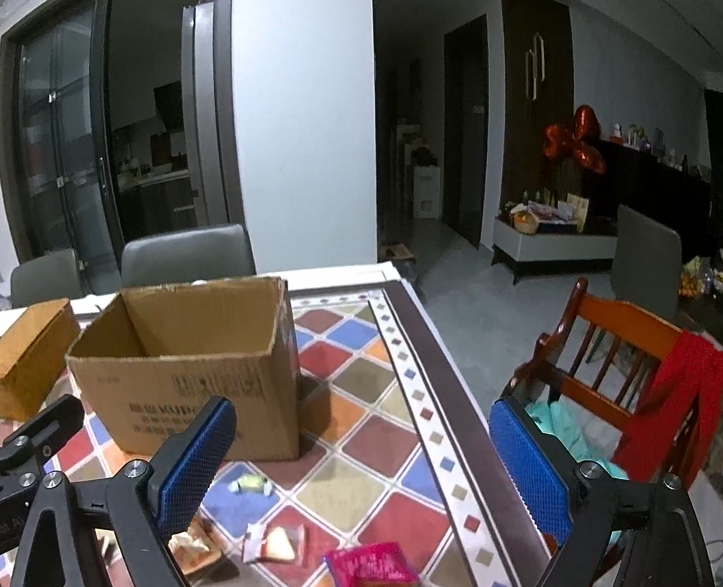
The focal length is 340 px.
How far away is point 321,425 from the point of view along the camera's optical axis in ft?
1.182

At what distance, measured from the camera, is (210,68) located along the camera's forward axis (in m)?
1.135

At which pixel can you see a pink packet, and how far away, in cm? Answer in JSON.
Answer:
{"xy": [371, 568], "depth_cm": 18.8}

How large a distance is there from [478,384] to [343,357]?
1.107m

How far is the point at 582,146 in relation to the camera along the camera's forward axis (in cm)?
187.5

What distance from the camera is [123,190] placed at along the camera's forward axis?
8.923 feet

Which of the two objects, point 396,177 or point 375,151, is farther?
point 396,177

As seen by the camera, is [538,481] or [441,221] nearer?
[538,481]

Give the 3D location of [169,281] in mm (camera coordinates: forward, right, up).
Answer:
(716, -463, 31)

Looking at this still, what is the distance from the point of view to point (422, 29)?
2.764 m

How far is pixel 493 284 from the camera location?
219.8 cm

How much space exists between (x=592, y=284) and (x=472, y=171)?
1433 mm

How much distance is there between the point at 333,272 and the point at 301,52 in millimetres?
1004

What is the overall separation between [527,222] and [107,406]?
225.4cm

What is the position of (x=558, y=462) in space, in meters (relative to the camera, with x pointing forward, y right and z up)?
(0.068, 0.051, -0.043)

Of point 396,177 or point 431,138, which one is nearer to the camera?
point 431,138

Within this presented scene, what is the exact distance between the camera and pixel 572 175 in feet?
6.853

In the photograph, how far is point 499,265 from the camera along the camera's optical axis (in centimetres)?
248.9
